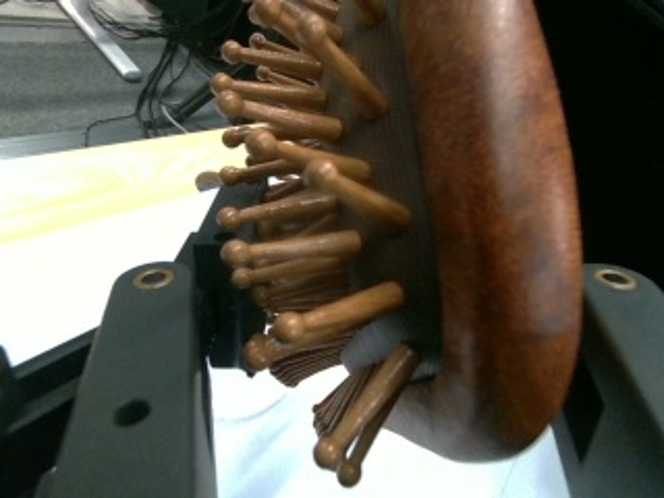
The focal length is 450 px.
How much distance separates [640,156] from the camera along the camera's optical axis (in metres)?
1.119

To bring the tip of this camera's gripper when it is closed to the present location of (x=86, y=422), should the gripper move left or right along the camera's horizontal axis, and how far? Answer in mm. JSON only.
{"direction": "left", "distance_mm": 35}

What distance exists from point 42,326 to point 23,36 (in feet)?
5.211

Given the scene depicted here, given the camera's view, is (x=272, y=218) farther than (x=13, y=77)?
No

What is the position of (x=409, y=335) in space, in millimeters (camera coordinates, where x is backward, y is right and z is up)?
(-80, 14, -15)

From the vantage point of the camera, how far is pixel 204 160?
51.1cm

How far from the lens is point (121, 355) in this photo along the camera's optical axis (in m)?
0.067

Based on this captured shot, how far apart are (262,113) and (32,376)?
0.210ft

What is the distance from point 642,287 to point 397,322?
4.4 cm

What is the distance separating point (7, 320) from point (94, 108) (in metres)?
1.339

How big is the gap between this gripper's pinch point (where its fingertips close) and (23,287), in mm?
293

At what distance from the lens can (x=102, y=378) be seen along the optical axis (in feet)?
0.205

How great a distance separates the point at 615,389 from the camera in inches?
2.60

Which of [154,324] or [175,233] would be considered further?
[175,233]

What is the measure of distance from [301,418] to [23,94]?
140.9cm

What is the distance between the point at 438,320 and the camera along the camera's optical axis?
7.4 centimetres

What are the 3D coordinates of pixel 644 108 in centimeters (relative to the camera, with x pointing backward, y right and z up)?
(-109.0, 76.0, 34.1)

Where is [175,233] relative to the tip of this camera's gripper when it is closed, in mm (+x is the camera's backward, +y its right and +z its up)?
(-290, -143, 9)

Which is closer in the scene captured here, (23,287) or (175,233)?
(23,287)

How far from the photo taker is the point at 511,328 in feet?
0.195

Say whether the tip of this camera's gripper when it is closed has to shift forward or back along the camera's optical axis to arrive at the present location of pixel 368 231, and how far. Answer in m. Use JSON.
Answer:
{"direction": "back", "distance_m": 0.022}

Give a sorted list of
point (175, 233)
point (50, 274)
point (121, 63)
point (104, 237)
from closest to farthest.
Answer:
point (50, 274) → point (104, 237) → point (175, 233) → point (121, 63)

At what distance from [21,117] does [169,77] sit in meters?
0.635

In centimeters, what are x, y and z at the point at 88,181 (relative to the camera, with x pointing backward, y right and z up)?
(-40.7, -22.2, 6.1)

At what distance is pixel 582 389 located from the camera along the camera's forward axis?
0.247 feet

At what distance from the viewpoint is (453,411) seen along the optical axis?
69mm

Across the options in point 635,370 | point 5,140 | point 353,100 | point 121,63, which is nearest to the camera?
point 635,370
